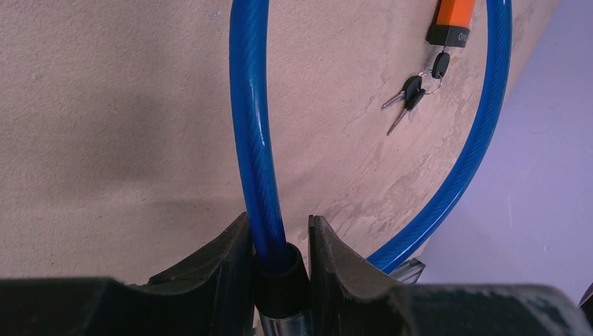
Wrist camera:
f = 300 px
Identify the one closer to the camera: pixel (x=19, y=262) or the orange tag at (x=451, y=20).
pixel (x=19, y=262)
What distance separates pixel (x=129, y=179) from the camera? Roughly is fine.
0.14 metres
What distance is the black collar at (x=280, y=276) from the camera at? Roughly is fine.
0.11 metres
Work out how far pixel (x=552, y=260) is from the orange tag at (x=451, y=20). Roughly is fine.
0.51 metres
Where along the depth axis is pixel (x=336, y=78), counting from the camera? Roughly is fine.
0.21 metres
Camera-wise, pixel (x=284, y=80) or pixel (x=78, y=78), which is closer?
pixel (x=78, y=78)
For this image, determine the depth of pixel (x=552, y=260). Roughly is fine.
0.53 metres
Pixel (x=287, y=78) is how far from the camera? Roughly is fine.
0.18 metres
